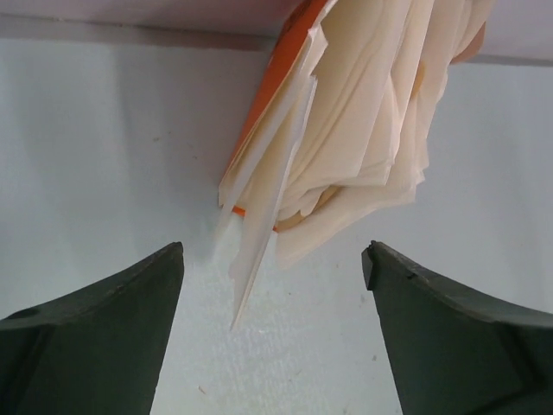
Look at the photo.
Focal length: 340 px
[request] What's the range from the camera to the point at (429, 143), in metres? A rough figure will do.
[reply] 0.32 metres, roughly.
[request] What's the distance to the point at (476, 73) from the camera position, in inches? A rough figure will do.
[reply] It's 14 inches away.
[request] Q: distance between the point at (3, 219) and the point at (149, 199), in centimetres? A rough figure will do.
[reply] Around 7 centimetres.
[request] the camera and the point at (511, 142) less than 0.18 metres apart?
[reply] no
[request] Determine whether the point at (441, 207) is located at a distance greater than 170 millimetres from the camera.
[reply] yes
